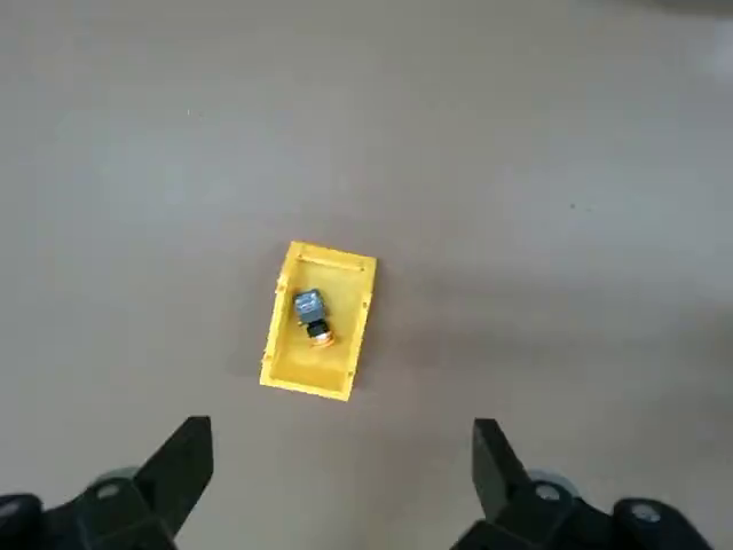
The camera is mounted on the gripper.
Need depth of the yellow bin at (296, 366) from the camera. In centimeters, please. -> 61.1
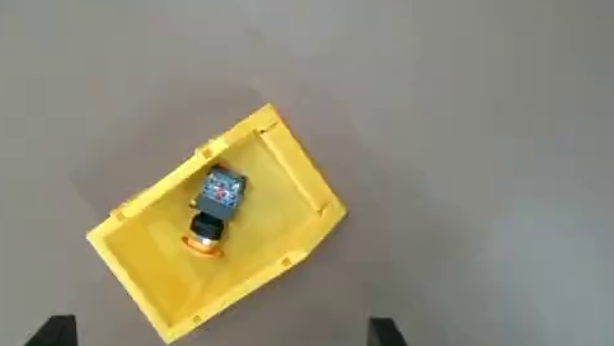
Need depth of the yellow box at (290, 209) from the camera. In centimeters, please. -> 44.8
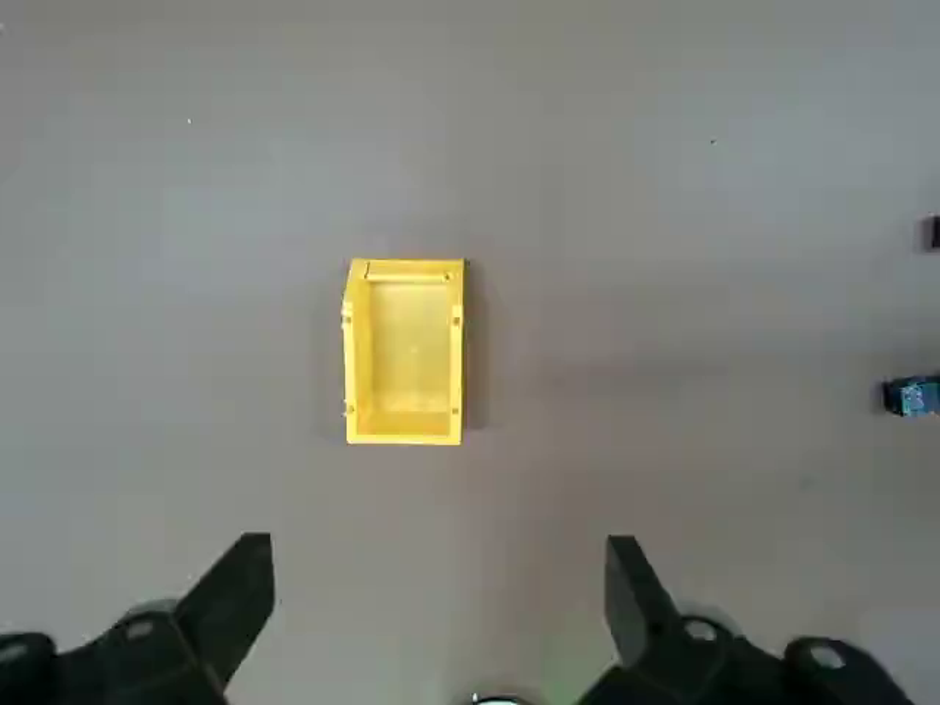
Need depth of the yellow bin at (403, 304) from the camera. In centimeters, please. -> 61.1
